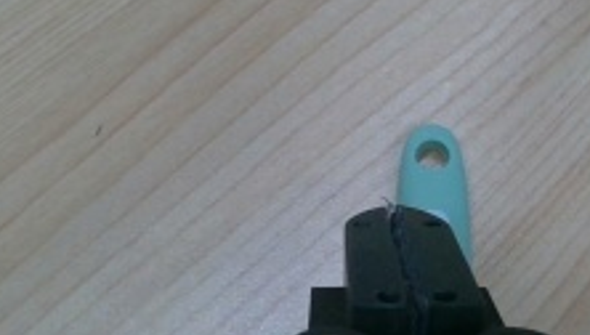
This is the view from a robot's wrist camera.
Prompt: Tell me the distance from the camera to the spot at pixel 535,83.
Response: Roughly 14.6 cm.

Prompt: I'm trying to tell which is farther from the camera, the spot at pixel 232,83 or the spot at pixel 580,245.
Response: The spot at pixel 232,83.

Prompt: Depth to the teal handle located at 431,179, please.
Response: Roughly 13.4 cm.

